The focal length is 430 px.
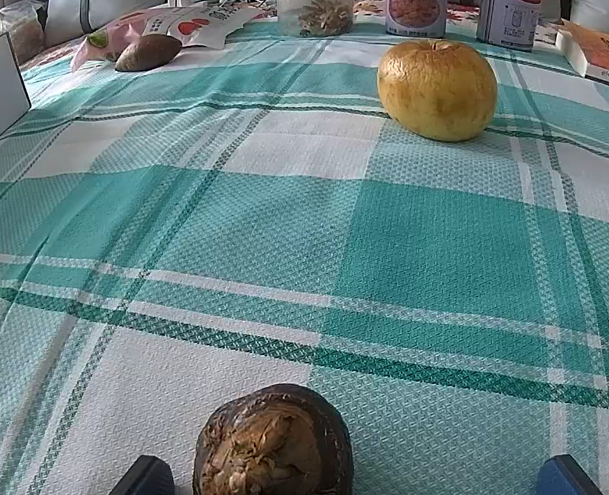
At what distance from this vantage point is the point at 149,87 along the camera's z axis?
344 mm

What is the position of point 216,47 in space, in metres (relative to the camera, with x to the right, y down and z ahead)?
(-0.094, -0.211, 0.408)

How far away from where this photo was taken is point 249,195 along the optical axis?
0.641 feet

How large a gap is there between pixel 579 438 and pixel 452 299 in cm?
6.3

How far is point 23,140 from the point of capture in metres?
0.320

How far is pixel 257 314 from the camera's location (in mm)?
142

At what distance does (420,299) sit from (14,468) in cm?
15.2

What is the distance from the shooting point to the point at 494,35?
0.383 m

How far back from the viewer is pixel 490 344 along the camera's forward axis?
124 millimetres

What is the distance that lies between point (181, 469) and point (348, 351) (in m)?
0.062

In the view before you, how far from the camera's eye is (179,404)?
0.391ft

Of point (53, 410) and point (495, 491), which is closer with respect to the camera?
point (495, 491)

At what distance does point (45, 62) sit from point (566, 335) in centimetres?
139.8

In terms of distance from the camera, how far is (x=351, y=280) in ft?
0.491

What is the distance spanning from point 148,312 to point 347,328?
72mm

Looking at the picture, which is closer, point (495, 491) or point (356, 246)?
point (495, 491)

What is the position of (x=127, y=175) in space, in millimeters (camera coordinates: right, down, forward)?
(-99, -43, 225)

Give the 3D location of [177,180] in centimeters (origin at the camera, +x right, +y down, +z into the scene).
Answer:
(-6.5, -3.6, 21.3)

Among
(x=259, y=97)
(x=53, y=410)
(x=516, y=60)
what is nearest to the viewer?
(x=53, y=410)

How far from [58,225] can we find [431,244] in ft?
0.603

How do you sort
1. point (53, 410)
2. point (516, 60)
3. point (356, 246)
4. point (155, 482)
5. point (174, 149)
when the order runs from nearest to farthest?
point (155, 482) → point (53, 410) → point (356, 246) → point (174, 149) → point (516, 60)

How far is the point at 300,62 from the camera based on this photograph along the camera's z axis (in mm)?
342

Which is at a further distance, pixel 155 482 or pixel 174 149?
pixel 174 149
